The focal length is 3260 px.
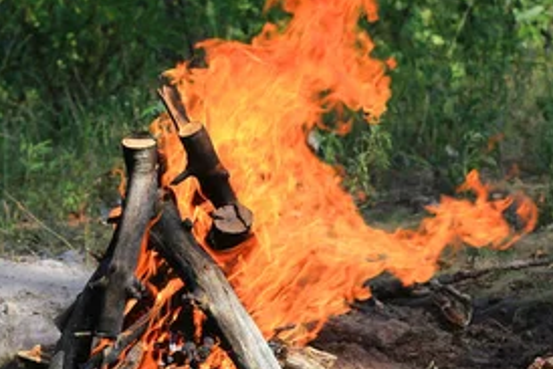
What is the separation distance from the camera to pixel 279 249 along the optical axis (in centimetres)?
1258

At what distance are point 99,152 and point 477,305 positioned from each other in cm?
426

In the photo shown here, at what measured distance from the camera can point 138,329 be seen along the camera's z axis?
11634 millimetres

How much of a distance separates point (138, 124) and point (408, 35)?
3.26 metres

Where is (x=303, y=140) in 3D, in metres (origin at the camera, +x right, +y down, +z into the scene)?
(0.11, -0.18, 13.14)

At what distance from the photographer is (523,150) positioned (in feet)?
58.9

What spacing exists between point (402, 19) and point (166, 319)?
9.60m

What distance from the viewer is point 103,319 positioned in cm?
1157

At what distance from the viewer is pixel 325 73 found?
13.0 metres

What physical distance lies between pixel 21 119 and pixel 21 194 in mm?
1665

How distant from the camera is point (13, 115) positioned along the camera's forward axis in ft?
62.6

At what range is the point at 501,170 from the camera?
17601 mm

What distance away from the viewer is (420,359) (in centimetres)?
1264

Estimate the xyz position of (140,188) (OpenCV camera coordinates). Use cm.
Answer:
(-49, 1, 1182)

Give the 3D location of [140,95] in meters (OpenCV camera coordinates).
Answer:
(-0.77, -0.50, 18.53)

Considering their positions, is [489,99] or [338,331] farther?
[489,99]

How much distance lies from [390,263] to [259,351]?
5.13 feet

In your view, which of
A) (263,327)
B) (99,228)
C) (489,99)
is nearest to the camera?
(263,327)

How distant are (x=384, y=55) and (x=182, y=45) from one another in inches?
60.0

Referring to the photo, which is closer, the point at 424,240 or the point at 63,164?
the point at 424,240

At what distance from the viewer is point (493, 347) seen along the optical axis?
12897mm

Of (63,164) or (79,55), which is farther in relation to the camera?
(79,55)

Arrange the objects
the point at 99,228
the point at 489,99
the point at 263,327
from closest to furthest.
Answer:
1. the point at 263,327
2. the point at 99,228
3. the point at 489,99
